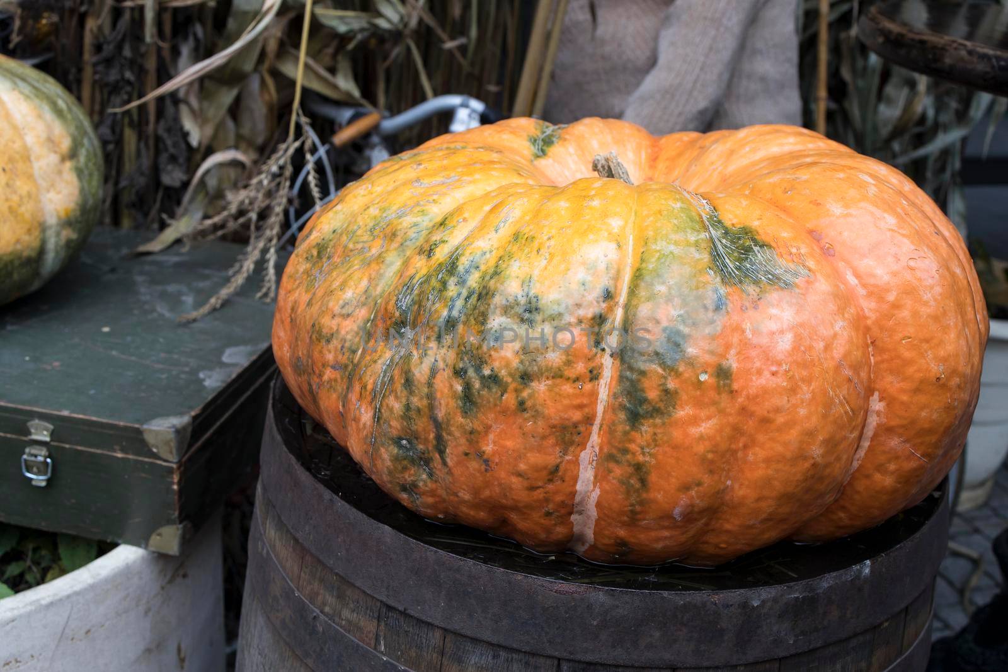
point-to-point distance the metal latch on crate at (38, 455)–the large orange pumpkin at (636, 336) = 60.8 centimeters
camera-to-metal latch on crate distance = 124.3 centimeters
the large orange pumpkin at (636, 336) distance from viewpoint = 93.6 centimeters
closer to viewer the point at (301, 492) vs the point at (207, 140) = the point at (301, 492)
3D distance between the point at (652, 470) and the point at (301, 492) = 27.4 centimeters
